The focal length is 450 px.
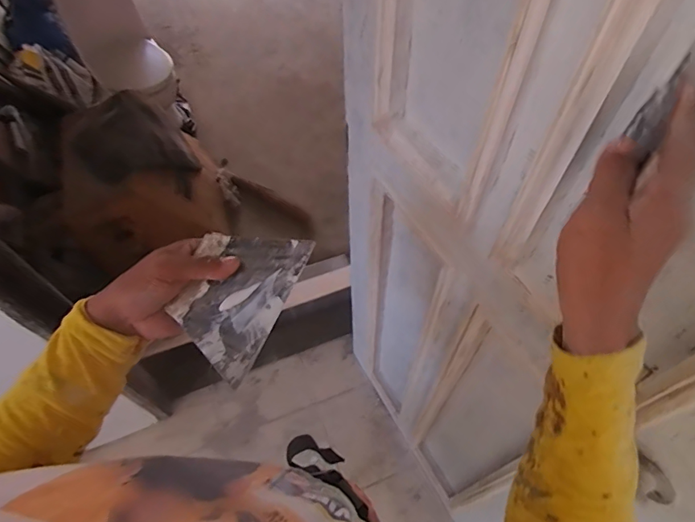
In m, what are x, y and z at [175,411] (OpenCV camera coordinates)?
(-0.582, 0.513, 1.572)

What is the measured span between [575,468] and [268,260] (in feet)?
0.97

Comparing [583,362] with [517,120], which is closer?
[583,362]

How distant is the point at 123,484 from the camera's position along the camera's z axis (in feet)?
0.95

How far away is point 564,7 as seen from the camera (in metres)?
0.31

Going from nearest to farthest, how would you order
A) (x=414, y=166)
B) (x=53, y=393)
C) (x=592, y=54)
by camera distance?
(x=592, y=54), (x=53, y=393), (x=414, y=166)

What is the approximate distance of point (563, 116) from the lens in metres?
0.33

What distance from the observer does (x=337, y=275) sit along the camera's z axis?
1.79m

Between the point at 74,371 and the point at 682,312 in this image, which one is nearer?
the point at 682,312

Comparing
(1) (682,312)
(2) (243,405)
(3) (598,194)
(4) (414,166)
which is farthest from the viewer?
(2) (243,405)

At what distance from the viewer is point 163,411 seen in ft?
5.11

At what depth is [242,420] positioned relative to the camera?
1.61 meters

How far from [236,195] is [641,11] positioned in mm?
2454

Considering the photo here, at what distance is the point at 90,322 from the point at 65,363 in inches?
1.51

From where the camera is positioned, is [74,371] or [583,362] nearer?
[583,362]

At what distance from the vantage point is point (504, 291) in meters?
0.53

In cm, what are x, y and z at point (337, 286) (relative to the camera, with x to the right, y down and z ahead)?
(-3.7, 10.0, 177.9)

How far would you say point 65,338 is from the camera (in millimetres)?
405

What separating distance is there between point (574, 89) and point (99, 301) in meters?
0.43

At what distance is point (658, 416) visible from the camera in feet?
1.27

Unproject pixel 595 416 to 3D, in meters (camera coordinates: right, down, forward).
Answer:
(0.157, 0.098, 0.275)

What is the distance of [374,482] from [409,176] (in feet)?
4.08

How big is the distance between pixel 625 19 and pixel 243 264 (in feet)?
1.14
